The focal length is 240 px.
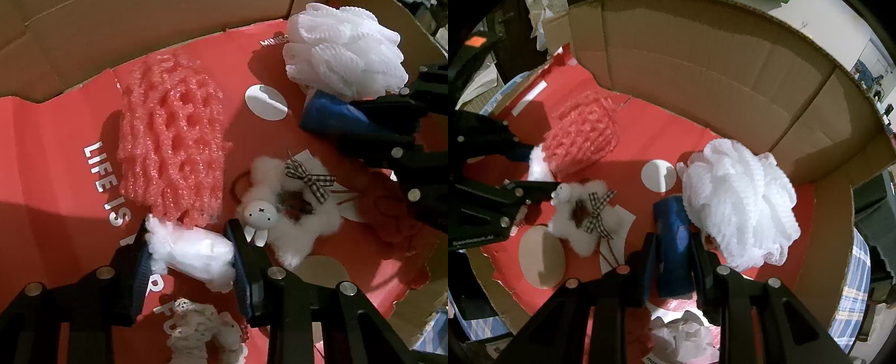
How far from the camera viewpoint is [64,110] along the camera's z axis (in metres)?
0.135

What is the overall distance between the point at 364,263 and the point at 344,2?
0.242 metres

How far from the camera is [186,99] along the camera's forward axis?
9.0 cm

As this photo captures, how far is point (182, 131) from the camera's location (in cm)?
8.7

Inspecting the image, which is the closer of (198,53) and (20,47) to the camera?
(20,47)

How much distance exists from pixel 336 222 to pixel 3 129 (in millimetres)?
205

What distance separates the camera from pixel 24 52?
92 millimetres

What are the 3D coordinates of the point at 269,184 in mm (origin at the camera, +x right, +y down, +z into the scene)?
(23, 1, 123)

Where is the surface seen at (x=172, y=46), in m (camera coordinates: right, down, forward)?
(-0.037, -0.104, 0.162)

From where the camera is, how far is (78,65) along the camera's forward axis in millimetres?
128

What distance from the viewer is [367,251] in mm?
138

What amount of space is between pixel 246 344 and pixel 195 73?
13.6 cm

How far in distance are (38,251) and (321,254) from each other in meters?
0.156

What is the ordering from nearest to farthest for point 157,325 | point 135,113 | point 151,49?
point 135,113 → point 157,325 → point 151,49

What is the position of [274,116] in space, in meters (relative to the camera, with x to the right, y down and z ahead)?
(0.035, -0.042, 0.155)

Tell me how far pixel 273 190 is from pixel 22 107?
166 mm

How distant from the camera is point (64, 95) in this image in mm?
139

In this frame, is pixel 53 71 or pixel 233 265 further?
pixel 53 71

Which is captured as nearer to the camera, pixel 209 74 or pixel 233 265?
pixel 233 265

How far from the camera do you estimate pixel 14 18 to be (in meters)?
0.069

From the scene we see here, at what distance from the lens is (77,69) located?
0.431 feet

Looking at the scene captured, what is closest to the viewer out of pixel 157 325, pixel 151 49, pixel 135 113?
pixel 135 113

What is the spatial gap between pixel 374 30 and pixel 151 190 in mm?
162
